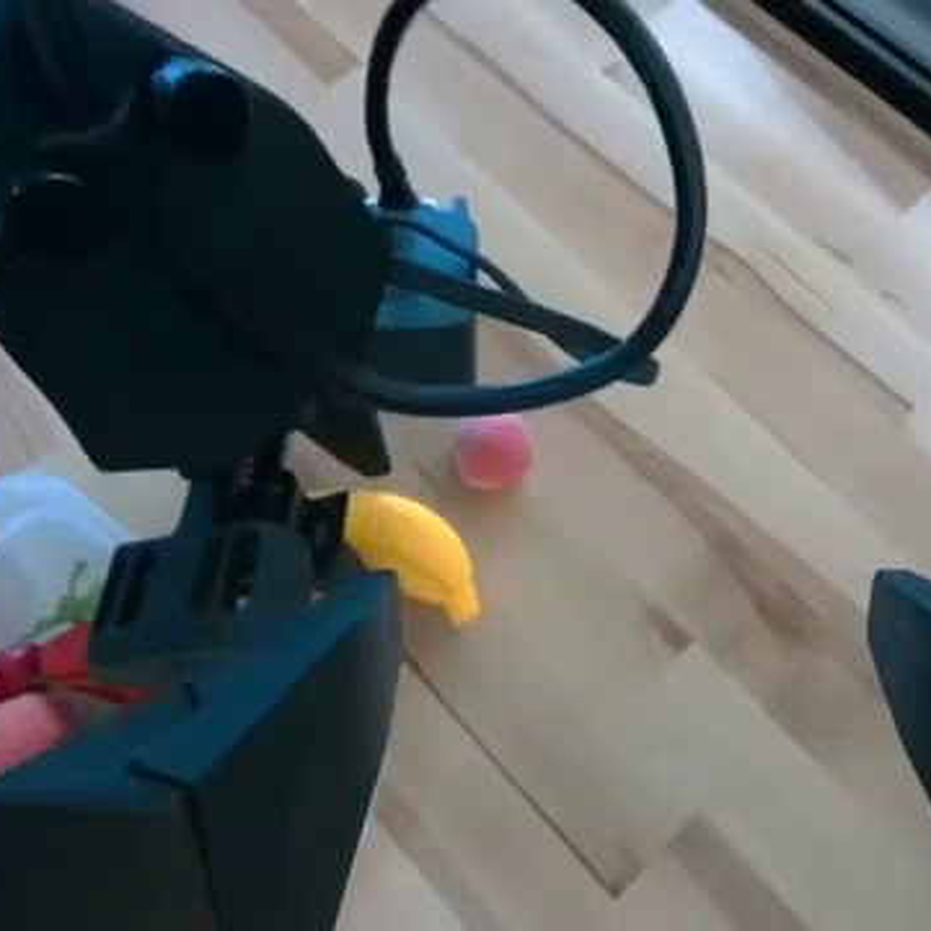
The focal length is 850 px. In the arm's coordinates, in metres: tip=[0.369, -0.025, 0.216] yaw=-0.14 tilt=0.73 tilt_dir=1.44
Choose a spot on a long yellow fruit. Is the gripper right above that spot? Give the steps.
Long yellow fruit: at (404, 539)
Where the gripper would land: (613, 731)
Error right in the picture ~ -0.078 m
Error up in the picture ~ 0.065 m
Picture right, in the arm's axes = (cos(yaw), sin(yaw)) = (cos(-0.14), sin(-0.14)) = (0.990, -0.140)
Picture up, in the arm's axes = (-sin(yaw), cos(yaw)) = (0.140, 0.990)
Move = error right * picture right + error up * picture up = -0.078 * (0.990, -0.140) + 0.065 * (0.140, 0.990) = (-0.068, 0.075) m
New position = tip + move = (0.369, -0.025) + (-0.068, 0.075) = (0.301, 0.050) m
Distance to move = sqrt((-0.068)**2 + 0.075**2) = 0.101 m
Lined up (within 0.02 m)? 0.101 >= 0.02, so no
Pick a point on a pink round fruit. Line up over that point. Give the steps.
Pink round fruit: at (495, 440)
Where the gripper would land: (613, 731)
Error right in the picture ~ -0.046 m
Error up in the picture ~ 0.108 m
Picture right, in the arm's axes = (cos(yaw), sin(yaw)) = (cos(-0.14), sin(-0.14)) = (0.990, -0.140)
Picture up, in the arm's axes = (-sin(yaw), cos(yaw)) = (0.140, 0.990)
Move = error right * picture right + error up * picture up = -0.046 * (0.990, -0.140) + 0.108 * (0.140, 0.990) = (-0.030, 0.113) m
New position = tip + move = (0.369, -0.025) + (-0.030, 0.113) = (0.339, 0.088) m
Distance to move = sqrt((-0.030)**2 + 0.113**2) = 0.117 m
Lined up before the move (within 0.02 m)? 0.117 >= 0.02, so no
